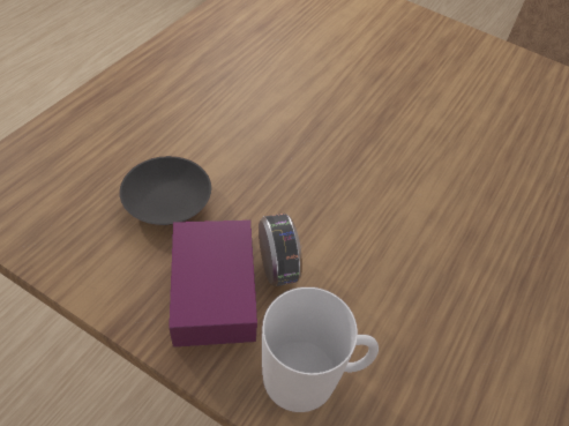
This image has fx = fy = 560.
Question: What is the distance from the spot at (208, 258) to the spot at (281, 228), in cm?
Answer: 9.2

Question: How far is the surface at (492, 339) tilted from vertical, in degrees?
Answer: 90

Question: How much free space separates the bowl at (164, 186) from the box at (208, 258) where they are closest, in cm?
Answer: 1.7

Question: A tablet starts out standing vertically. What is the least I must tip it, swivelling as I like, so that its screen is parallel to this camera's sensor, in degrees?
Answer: 52

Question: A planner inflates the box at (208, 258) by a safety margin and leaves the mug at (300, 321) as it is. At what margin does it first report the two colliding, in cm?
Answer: 2.0

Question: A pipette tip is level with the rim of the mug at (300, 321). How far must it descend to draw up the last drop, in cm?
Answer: 11.3

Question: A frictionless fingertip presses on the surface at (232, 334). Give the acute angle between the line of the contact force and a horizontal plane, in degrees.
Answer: 0

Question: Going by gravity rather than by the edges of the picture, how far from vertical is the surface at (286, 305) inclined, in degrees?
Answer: 1

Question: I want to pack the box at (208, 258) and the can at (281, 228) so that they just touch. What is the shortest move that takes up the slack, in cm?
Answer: 0.9

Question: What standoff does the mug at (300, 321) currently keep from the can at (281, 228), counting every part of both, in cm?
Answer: 5.6

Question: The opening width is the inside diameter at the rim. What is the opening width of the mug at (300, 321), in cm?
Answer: 8.8

